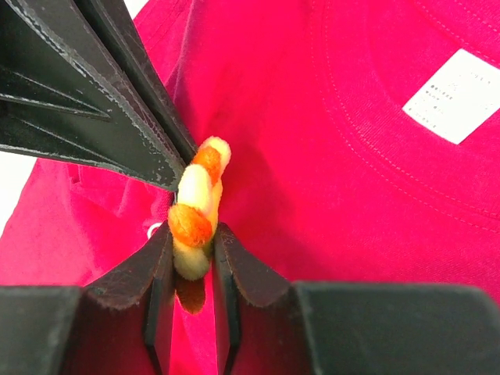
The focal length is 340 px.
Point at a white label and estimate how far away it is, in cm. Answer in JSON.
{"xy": [469, 89], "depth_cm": 12.5}
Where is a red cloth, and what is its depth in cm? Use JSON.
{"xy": [362, 202], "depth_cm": 14.6}
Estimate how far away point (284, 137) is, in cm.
16.6
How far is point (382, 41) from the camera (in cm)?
14.2
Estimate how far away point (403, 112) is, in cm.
13.7
